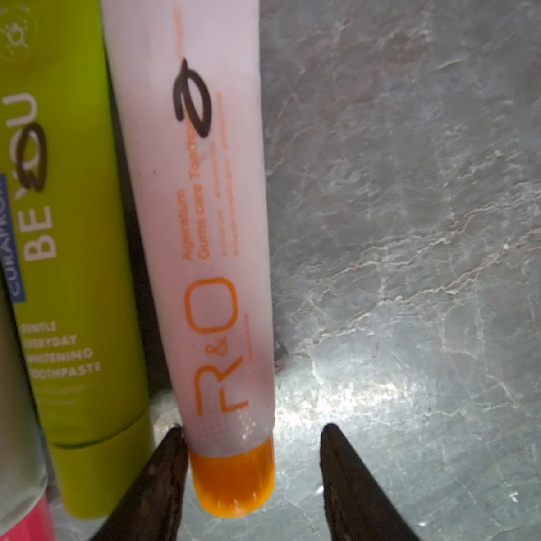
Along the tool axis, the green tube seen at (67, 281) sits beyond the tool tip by nine millimetres.
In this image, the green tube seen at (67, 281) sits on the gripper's left.
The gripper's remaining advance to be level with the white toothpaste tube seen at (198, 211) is fourteen millimetres.
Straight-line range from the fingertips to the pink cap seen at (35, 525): seventy-five millimetres.
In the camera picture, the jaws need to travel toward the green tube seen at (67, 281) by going up.
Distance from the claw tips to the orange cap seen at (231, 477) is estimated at twelve millimetres.
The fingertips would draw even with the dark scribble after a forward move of twenty-four millimetres.
